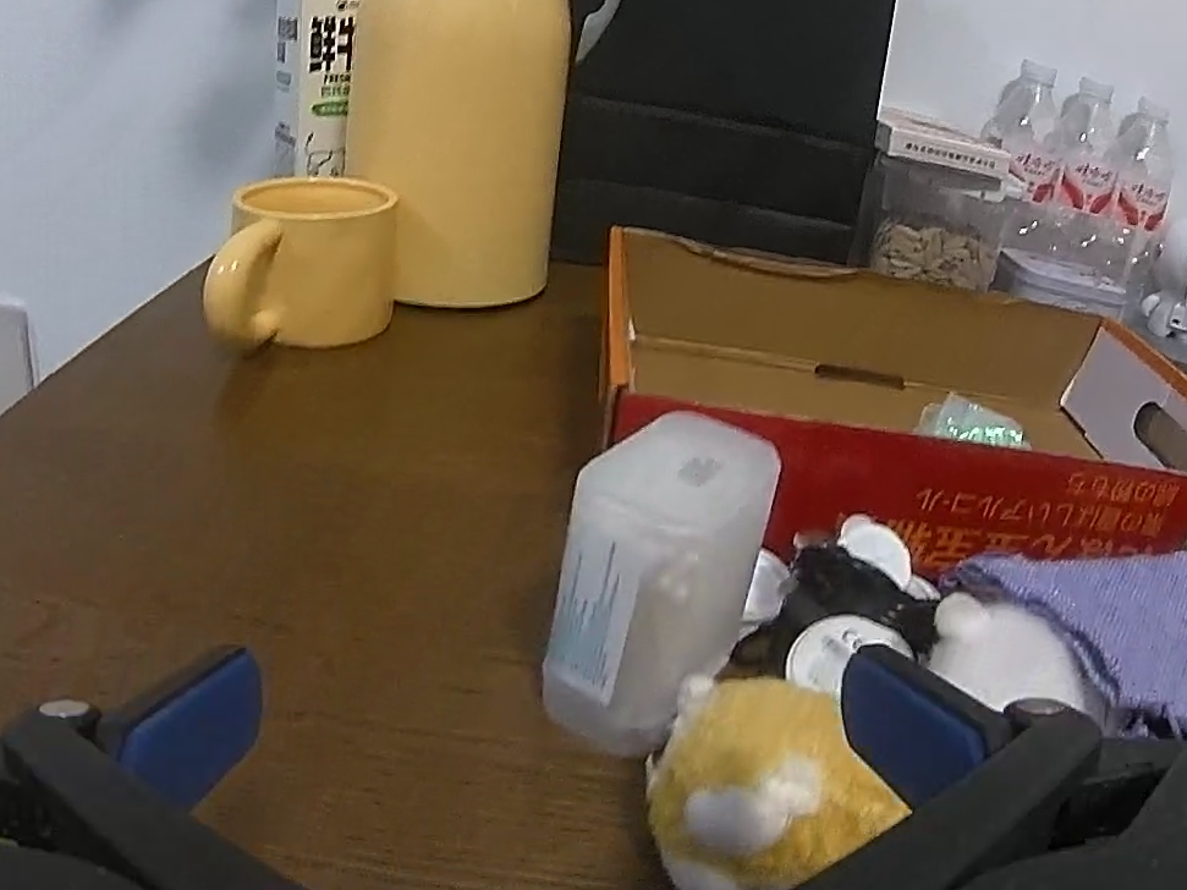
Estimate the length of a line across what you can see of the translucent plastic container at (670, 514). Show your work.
True size: about 10.2 cm
Edge pixels: (605, 749), (695, 414)
Size in pixels = sqrt((695 - 605)^2 + (749 - 414)^2) = 347 px
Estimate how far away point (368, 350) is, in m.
0.50
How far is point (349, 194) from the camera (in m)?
0.54
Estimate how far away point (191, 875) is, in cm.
6.4
